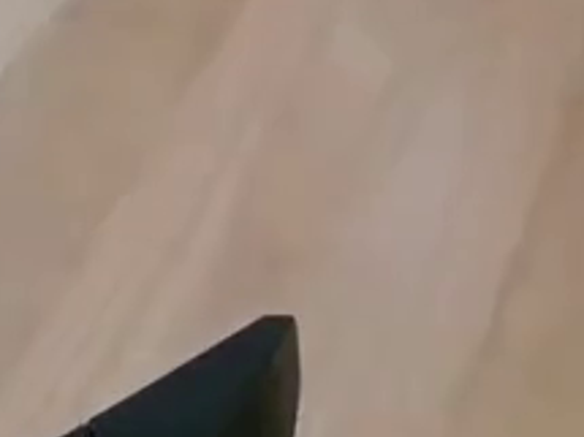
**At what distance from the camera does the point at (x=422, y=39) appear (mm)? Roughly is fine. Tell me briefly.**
248mm from the camera.

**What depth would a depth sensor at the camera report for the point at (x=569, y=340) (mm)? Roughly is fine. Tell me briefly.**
Roughly 200mm.

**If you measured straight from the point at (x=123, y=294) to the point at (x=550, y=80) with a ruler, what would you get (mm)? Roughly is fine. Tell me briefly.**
Roughly 126mm in a straight line.

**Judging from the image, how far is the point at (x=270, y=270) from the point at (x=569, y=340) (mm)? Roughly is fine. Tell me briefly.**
About 73mm, straight-line.

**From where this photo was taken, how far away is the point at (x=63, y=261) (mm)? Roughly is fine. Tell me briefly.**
Looks like 220mm.

